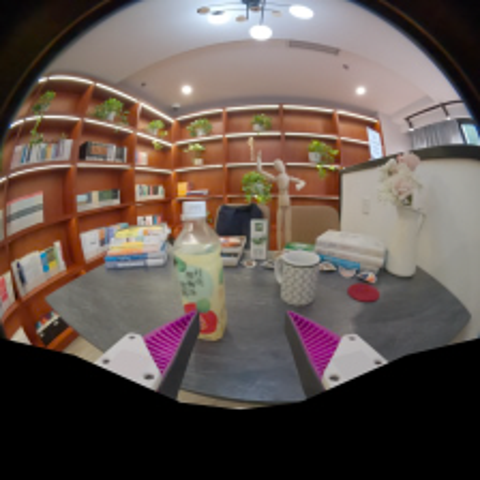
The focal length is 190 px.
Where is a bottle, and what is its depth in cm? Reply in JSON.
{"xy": [198, 258], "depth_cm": 22.7}
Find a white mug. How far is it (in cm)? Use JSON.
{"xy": [296, 271], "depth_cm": 34.0}
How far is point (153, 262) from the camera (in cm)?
57.3
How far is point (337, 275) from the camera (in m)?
0.469
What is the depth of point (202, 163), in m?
2.574
